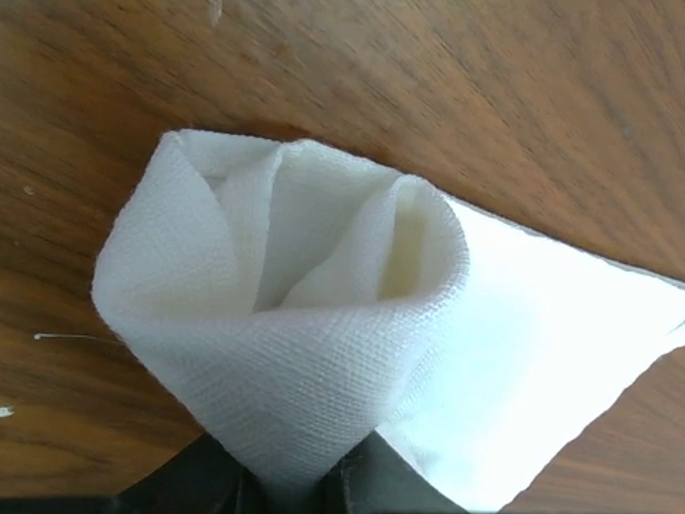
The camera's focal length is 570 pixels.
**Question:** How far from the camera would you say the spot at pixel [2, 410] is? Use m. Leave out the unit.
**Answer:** 0.128

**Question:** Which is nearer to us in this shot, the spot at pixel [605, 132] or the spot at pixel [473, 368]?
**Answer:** spot at pixel [605, 132]

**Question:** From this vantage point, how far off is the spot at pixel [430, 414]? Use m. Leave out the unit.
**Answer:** 0.178

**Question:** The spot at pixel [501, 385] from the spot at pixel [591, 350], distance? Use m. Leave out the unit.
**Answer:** 0.035

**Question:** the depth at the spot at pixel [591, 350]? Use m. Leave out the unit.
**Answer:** 0.189

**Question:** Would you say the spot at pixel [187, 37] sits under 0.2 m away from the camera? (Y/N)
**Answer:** Y

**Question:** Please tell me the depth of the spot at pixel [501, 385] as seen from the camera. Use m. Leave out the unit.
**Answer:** 0.181

